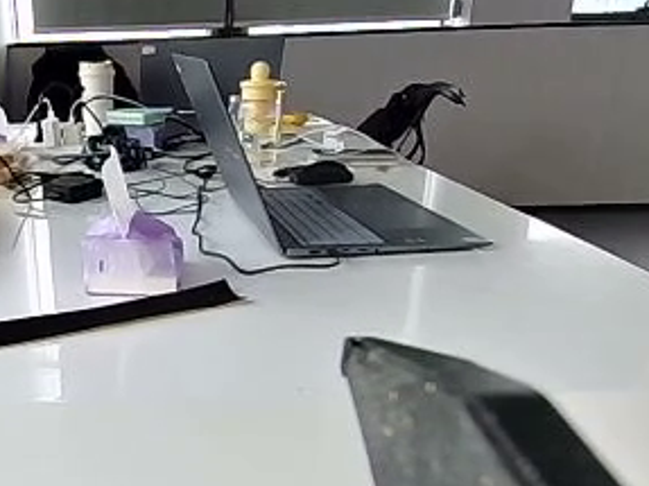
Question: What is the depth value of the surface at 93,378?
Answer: 0.488 metres

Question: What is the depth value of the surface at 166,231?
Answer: 0.698 metres

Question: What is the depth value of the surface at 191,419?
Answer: 0.448 metres

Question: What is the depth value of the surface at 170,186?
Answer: 1.116 metres

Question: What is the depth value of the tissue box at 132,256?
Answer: 0.652 metres

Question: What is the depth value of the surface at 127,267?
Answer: 0.653 metres

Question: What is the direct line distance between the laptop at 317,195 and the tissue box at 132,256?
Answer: 0.439 metres

